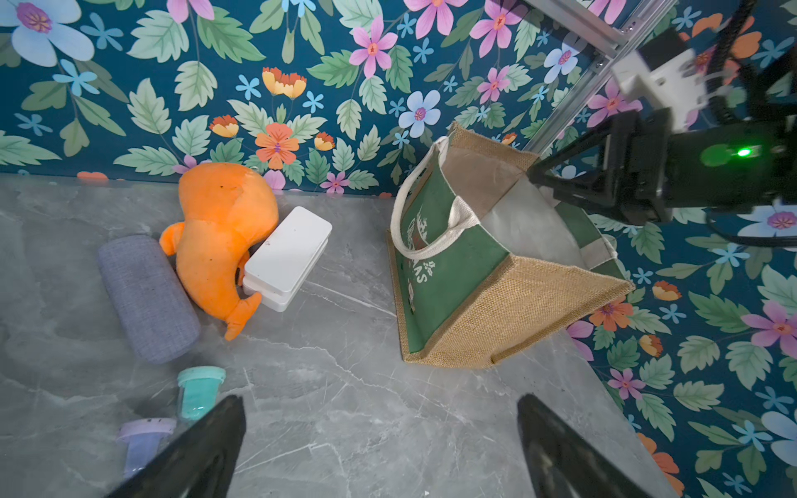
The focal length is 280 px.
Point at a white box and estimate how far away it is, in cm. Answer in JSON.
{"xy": [287, 254], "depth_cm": 38.1}
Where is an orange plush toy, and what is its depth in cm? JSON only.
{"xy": [224, 233], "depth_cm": 34.9}
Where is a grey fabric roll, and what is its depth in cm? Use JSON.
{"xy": [146, 297], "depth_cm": 30.0}
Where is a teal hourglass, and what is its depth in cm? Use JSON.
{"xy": [199, 390], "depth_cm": 28.3}
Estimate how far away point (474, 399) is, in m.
0.430
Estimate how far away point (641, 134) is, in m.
0.222
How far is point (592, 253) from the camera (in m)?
0.366
